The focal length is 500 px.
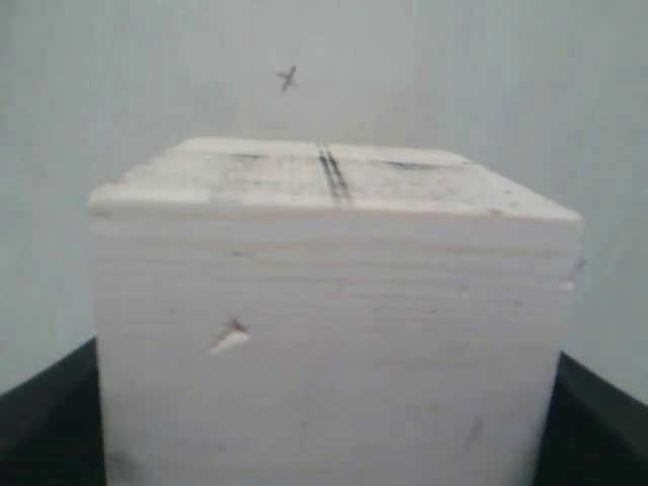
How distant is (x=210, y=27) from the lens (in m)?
0.179

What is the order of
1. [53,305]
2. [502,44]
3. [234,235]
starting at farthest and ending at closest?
[53,305]
[502,44]
[234,235]

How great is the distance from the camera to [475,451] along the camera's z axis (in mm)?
80

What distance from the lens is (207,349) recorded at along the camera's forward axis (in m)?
0.072

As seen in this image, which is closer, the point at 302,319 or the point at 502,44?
the point at 302,319

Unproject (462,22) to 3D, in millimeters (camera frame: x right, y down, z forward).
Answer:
(50, -70, 178)

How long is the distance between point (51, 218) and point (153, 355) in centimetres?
15.1

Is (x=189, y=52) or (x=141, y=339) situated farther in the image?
(x=189, y=52)

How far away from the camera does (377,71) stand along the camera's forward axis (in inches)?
7.18

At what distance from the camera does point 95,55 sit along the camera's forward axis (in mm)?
181

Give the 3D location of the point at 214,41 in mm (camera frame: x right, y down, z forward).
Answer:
(-39, -64, 180)

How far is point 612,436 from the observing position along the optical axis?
0.225ft

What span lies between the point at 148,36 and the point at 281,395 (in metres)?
0.150

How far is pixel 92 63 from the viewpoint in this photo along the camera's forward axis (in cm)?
18.2

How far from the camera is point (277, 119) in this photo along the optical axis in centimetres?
18.7

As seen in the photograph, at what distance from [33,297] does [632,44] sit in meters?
0.248

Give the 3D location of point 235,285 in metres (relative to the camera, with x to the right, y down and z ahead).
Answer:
(-0.012, 0.009, 0.070)

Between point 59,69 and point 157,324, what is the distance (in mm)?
150

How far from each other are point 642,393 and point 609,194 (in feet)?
0.297

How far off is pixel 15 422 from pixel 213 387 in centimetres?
2.6

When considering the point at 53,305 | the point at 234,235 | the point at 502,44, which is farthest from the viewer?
the point at 53,305

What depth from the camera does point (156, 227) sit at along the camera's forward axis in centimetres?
6.7
